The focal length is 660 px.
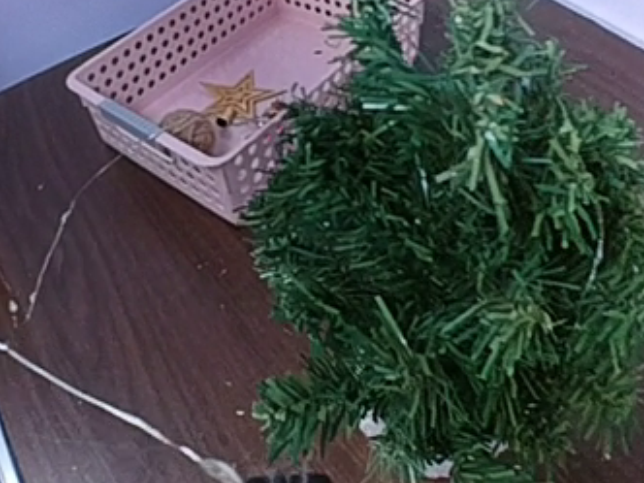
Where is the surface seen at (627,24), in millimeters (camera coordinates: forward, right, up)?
(672, 356, 238)

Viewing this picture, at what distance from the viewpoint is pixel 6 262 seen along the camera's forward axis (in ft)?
1.724

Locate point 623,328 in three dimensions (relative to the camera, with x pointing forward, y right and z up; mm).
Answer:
(200, 98, -31)

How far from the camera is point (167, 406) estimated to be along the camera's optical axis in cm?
43.2

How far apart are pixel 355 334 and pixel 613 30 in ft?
1.965

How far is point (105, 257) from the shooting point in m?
0.522

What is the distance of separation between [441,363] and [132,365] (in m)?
0.305

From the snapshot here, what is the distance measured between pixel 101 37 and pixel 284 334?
538 mm

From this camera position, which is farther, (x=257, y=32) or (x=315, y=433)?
(x=257, y=32)

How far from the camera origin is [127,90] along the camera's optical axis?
2.008 feet

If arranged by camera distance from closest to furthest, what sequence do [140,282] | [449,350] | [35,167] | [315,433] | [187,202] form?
[449,350], [315,433], [140,282], [187,202], [35,167]

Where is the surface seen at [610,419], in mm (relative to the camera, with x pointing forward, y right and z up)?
(210, 100, -64)

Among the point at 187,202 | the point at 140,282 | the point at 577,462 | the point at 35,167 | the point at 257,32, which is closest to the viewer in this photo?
the point at 577,462

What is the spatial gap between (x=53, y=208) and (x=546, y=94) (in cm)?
48.5

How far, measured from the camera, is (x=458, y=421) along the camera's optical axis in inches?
8.75

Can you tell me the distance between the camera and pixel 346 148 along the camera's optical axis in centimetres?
25.9

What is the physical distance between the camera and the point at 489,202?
186 millimetres

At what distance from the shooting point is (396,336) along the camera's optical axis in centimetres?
20.0

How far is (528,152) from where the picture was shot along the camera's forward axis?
0.630ft

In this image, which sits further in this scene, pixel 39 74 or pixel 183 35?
pixel 39 74

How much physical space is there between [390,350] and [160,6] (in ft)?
2.458

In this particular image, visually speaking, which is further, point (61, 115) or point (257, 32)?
point (257, 32)

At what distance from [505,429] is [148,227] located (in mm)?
389
